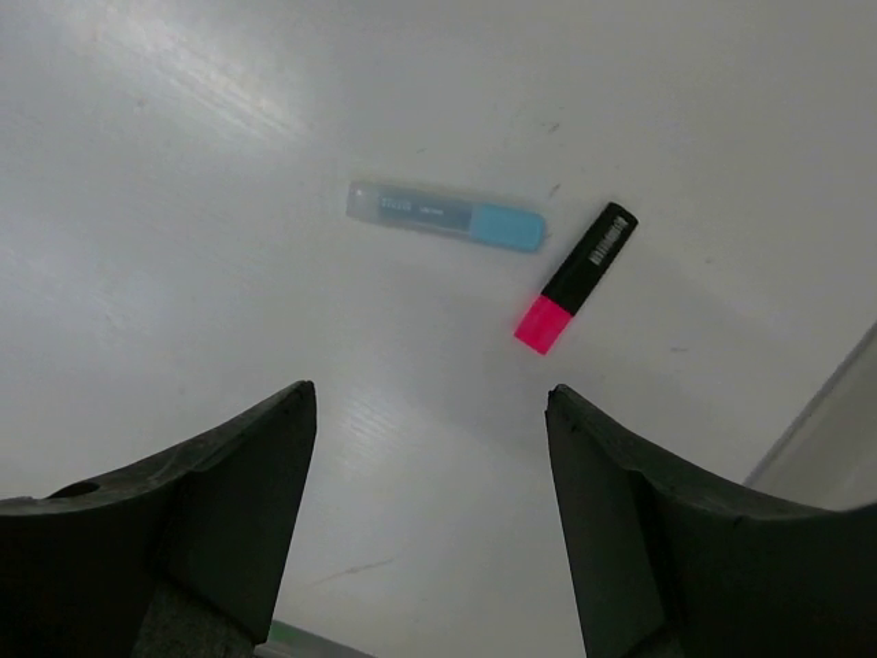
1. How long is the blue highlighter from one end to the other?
119 millimeters
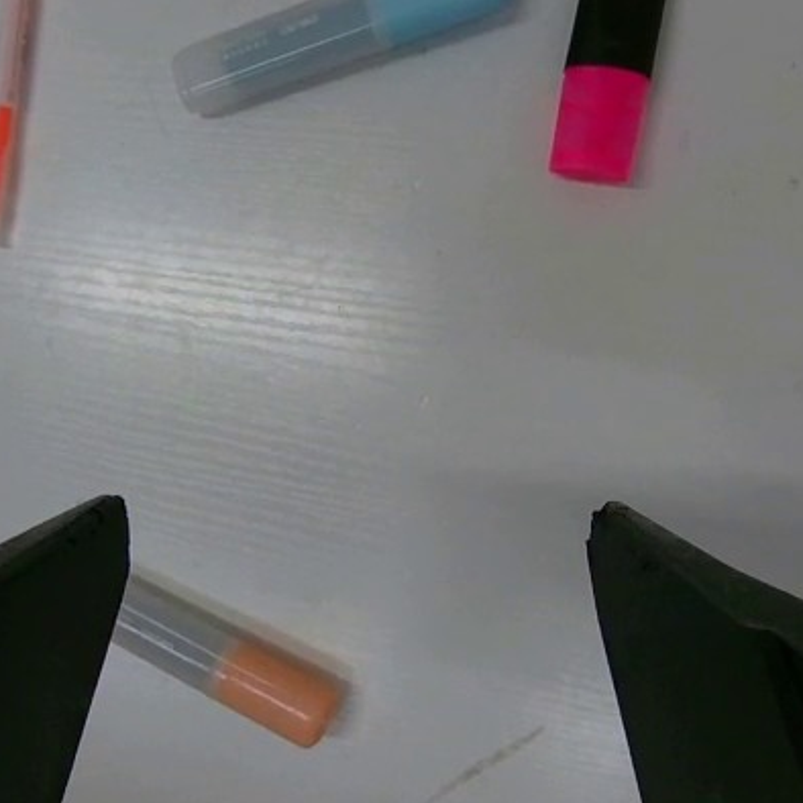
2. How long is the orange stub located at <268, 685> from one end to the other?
45 millimeters
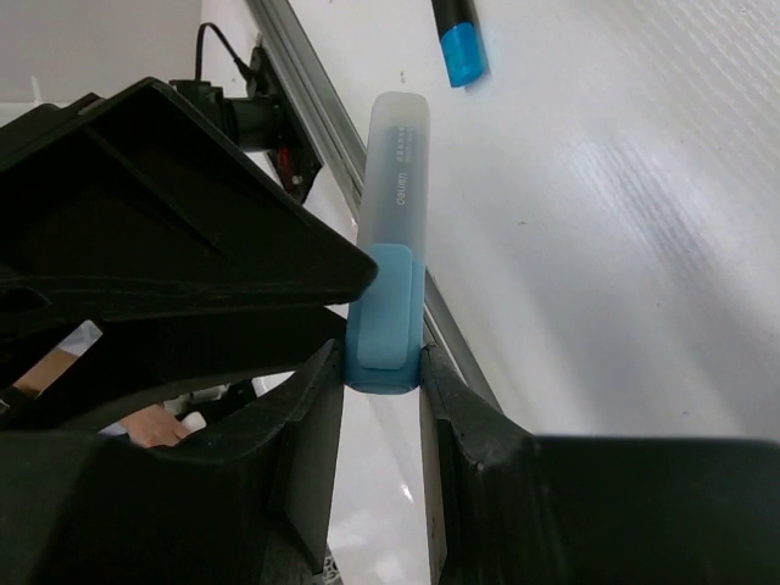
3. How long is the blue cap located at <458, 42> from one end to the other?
36 millimeters
